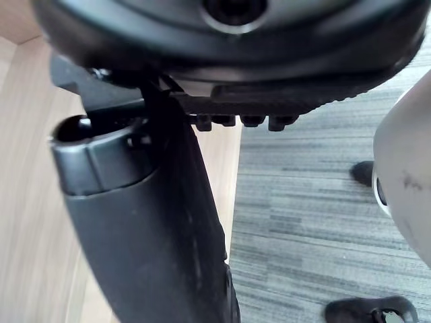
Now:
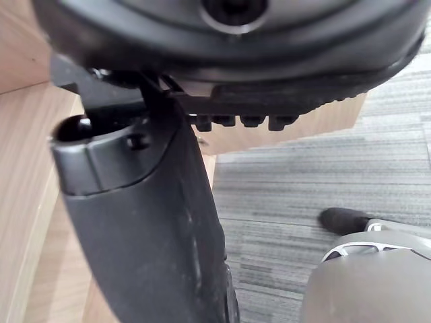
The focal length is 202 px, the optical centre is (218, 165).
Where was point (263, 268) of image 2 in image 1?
[293, 219]
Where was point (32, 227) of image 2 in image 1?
hidden
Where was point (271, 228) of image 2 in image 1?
[301, 182]
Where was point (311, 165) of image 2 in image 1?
[344, 119]
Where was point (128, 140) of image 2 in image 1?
on the gripper
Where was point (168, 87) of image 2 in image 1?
on the gripper
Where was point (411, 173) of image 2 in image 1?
out of view
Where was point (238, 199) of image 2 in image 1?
[266, 156]
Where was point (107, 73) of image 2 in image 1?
on the gripper
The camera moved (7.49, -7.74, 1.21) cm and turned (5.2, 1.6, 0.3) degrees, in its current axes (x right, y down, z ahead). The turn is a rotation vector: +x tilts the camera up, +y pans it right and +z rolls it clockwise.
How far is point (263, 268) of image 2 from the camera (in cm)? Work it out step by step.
Match in image 1: (293, 219)
Lens distortion: small
With the camera's turn undone = (293, 219) rotated by (-5.2, -1.6, -0.3) degrees = (289, 238)
Shift in y = 238 - 268 = -30 px
Pixels from centre = 238 - 165 = 73 px
Depth = (focal length * move down - pixels from centre * move ahead) / shift = (202 * (-7.74) - 73 * 1.21) / (-30) = (-1563.48 - 88.33) / (-30) = -1651.81 / (-30) = 55.1 cm
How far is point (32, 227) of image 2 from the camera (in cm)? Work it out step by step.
Match in image 1: hidden, so can't triangulate
Estimated depth: about 22.4 cm
